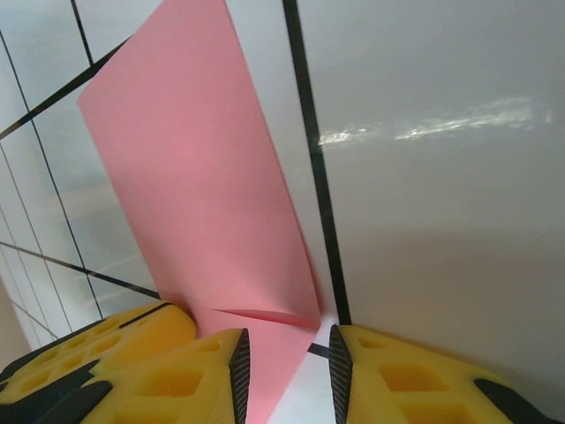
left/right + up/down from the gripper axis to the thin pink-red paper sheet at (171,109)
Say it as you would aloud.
left one inch and up two inches
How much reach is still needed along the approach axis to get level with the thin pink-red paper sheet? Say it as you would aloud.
two inches
